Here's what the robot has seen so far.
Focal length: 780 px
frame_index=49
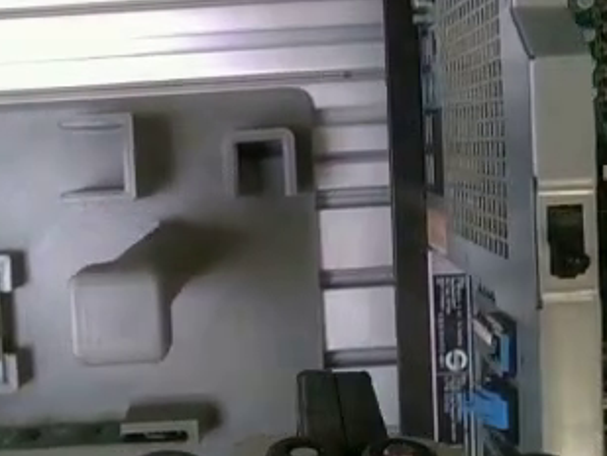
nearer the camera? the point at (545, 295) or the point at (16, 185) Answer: point at (545, 295)
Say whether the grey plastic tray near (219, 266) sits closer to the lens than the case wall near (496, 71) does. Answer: no
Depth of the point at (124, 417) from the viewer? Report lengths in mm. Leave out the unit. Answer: 363
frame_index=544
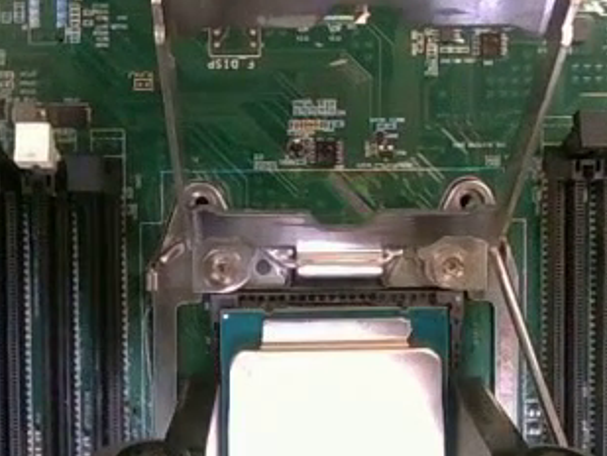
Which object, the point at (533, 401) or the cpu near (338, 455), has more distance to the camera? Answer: point at (533, 401)
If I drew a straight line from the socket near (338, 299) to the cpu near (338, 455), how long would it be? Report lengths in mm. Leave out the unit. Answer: 31
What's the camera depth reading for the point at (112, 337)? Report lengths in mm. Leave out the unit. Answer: 160
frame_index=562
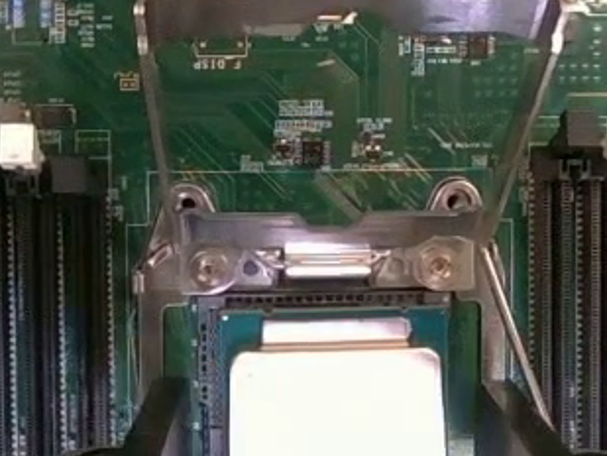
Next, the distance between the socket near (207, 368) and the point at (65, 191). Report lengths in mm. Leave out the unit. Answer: 47
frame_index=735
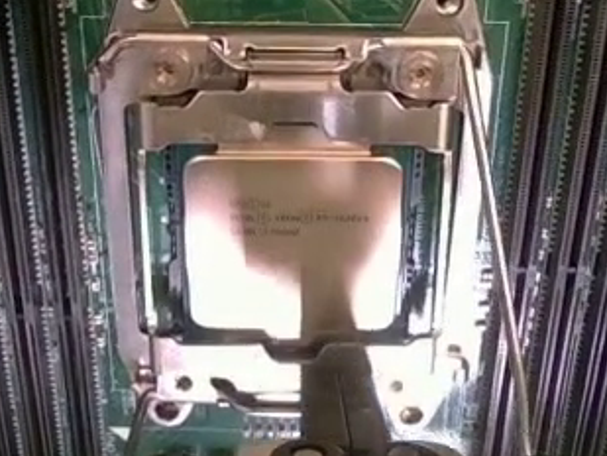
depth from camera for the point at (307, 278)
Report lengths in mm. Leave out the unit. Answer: 158
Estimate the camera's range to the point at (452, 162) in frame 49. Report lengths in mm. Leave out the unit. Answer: 304
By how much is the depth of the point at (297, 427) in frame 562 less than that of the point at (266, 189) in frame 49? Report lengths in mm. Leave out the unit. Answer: 191
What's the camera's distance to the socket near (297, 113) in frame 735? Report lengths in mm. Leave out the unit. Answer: 143
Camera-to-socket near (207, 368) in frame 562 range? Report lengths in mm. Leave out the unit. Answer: 160
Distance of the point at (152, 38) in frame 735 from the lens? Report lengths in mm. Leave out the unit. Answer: 139
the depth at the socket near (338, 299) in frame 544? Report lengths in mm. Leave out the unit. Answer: 159
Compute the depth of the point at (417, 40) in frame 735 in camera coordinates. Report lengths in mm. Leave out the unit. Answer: 139
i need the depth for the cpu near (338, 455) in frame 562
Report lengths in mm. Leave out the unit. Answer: 158
